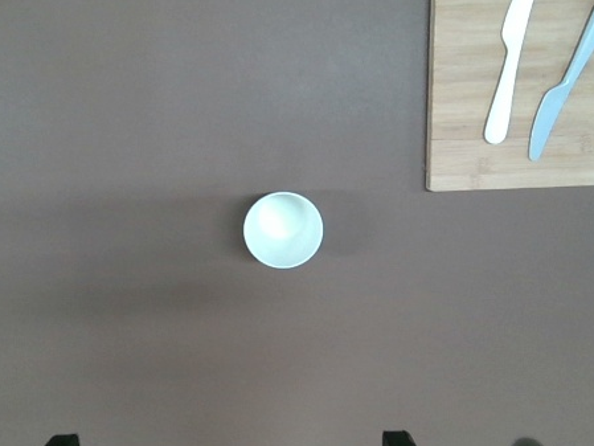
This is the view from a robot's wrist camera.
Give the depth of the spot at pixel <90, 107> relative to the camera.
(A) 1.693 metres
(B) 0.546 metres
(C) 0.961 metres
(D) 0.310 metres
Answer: B
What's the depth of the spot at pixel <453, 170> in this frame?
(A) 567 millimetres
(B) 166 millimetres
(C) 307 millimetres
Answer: A
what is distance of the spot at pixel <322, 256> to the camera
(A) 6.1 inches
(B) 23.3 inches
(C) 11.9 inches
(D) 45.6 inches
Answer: B
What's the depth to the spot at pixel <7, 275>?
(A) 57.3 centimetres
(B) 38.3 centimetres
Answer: A
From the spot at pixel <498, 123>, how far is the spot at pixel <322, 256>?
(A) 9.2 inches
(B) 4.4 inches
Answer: A
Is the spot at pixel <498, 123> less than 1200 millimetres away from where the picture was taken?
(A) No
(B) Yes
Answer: B
